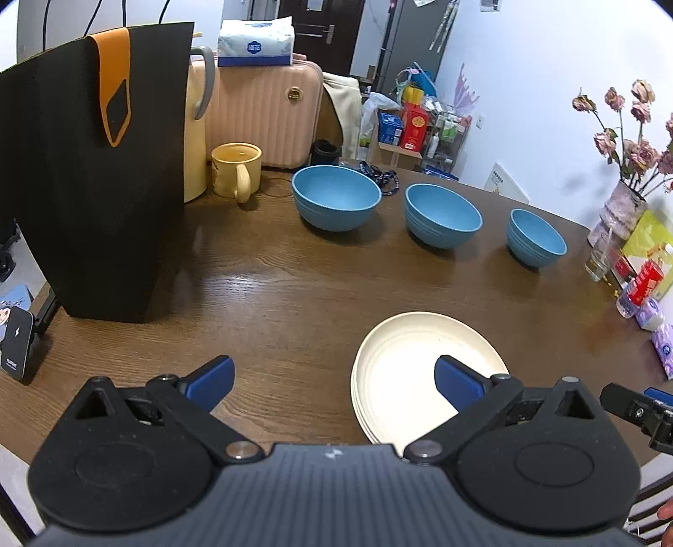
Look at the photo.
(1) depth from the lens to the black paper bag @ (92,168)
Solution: roughly 198 millimetres
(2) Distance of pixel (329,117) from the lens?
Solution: roughly 813 millimetres
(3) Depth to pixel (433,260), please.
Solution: roughly 532 millimetres
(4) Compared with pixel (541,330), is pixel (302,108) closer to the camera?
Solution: no
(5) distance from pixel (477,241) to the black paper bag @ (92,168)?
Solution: roughly 650 millimetres
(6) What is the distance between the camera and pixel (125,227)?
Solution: roughly 283 millimetres
